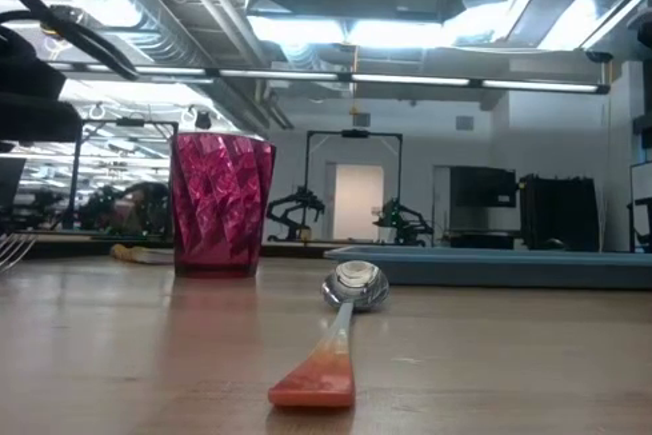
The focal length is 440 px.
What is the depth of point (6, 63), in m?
0.253
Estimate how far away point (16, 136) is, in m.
0.202
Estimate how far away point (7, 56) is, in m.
0.255
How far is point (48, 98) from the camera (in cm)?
21.6
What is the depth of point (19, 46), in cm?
26.2
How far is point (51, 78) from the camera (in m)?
0.285
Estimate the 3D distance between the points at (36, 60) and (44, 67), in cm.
0.6
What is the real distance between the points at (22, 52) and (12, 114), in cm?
9.7
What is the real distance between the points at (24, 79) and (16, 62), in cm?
1.1
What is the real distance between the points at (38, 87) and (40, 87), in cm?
0.2
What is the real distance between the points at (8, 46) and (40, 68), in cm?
2.1
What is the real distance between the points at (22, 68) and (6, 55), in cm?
1.2
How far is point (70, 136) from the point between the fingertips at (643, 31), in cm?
45.3
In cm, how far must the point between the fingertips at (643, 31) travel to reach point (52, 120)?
45.6
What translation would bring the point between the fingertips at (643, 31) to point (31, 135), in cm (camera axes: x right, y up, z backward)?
-40.5, -12.2, 19.3
